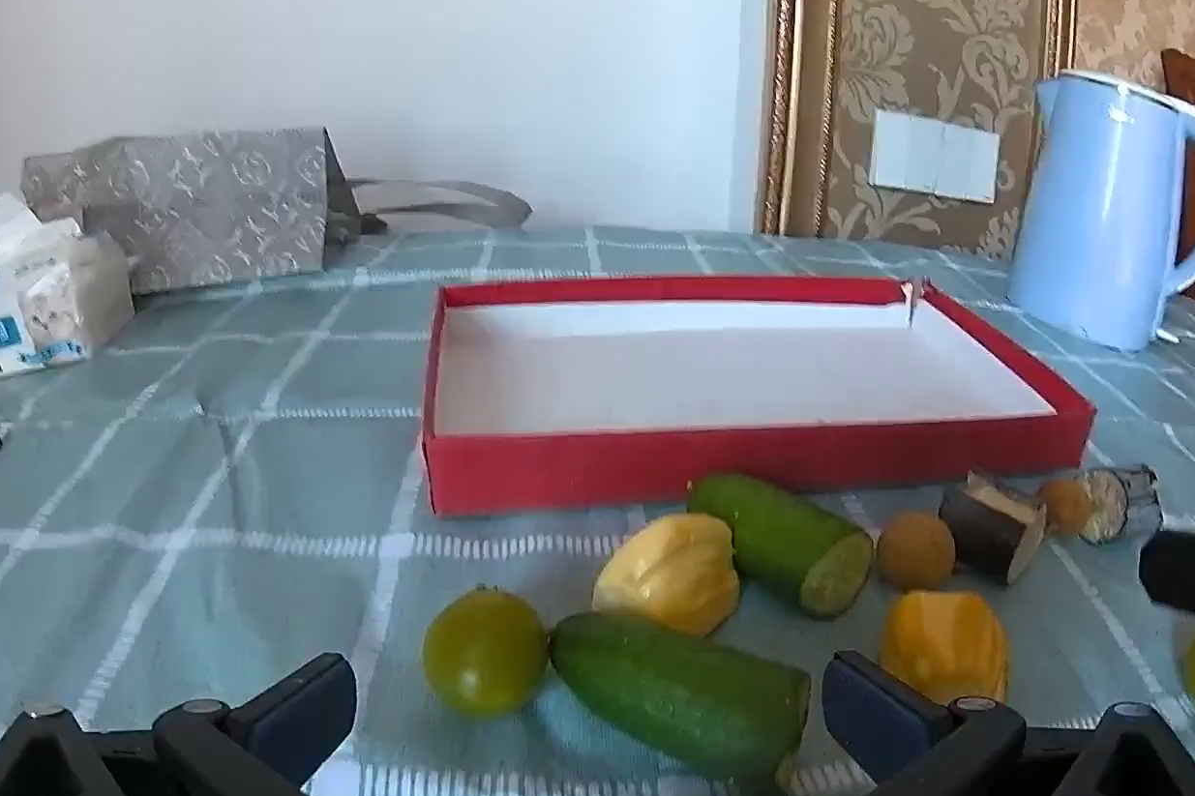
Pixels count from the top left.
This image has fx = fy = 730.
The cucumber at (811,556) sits 21.7 centimeters from the camera.
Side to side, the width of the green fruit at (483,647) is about 3.2 centimeters.
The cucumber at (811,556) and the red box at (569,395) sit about 17.3 centimeters from each other.
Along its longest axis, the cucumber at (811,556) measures 7.0 centimeters.
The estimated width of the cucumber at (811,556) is 3.1 centimeters.
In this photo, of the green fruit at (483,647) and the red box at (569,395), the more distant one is the red box.
